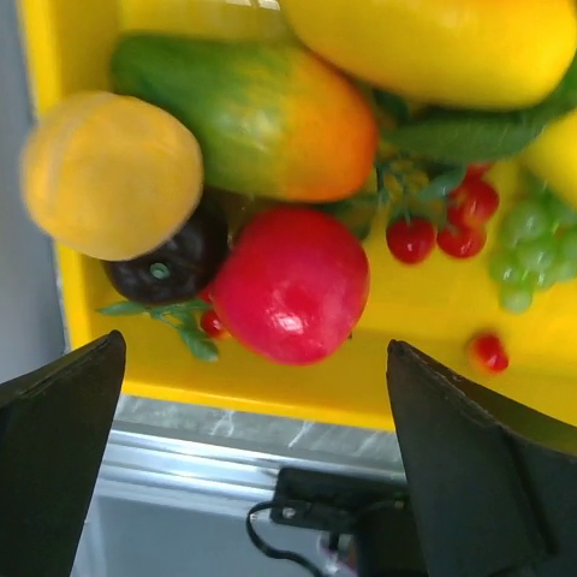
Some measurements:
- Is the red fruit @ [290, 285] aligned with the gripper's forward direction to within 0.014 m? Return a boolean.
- False
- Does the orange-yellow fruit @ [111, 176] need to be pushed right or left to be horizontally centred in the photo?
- Right
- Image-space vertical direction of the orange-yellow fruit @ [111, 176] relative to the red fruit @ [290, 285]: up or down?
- Up
